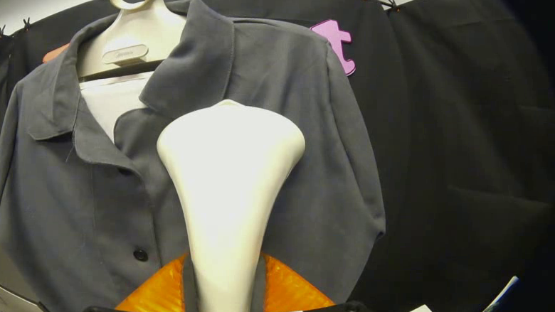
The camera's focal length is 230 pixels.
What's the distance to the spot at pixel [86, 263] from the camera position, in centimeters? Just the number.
15.8
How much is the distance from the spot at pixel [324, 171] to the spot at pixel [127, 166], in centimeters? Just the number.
17.1
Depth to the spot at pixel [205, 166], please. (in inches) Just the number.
5.2
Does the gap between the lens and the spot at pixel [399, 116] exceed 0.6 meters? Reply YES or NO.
YES
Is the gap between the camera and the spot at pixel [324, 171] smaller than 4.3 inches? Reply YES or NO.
NO
